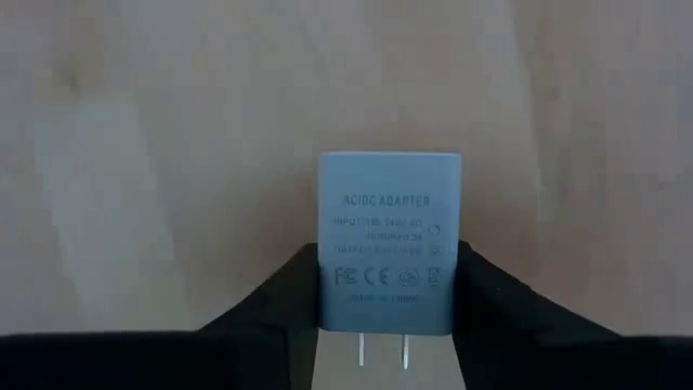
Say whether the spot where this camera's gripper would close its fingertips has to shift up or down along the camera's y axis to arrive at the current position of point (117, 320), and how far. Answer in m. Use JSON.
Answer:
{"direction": "down", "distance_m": 0.026}

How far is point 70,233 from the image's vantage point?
0.412ft

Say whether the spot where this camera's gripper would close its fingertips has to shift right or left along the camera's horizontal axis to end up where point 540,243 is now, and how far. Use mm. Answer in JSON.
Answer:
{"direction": "right", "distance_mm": 49}

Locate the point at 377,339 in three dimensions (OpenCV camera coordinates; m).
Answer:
(0.009, 0.047, 0.115)

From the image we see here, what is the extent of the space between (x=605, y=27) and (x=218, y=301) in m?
0.153

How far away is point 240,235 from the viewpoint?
0.119 m

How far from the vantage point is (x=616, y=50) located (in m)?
0.106

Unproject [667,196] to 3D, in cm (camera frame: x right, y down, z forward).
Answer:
(9.7, 0.0, 10.6)

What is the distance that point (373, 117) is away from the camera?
11.4 centimetres

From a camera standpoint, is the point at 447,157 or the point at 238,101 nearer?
the point at 447,157

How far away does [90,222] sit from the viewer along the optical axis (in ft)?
0.409

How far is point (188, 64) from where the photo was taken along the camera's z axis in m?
0.119

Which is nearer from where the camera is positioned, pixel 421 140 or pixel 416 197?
pixel 416 197

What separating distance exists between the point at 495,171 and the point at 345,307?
0.063 metres

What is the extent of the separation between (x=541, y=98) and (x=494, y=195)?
0.110ft

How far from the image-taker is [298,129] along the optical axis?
0.116 metres

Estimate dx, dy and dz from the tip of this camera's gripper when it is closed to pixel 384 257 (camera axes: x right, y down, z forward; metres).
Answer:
(-0.002, -0.003, -0.023)

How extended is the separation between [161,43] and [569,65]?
13.4 cm

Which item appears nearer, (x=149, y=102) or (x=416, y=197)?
(x=416, y=197)

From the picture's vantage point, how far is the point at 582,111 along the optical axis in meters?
0.108

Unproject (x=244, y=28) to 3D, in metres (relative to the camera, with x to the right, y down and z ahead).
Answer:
(-0.036, -0.056, 0.117)

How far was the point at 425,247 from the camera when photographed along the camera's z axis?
8.6 cm

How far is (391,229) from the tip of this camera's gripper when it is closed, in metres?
0.025

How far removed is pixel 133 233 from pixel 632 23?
0.579 ft

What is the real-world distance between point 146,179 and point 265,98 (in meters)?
0.051
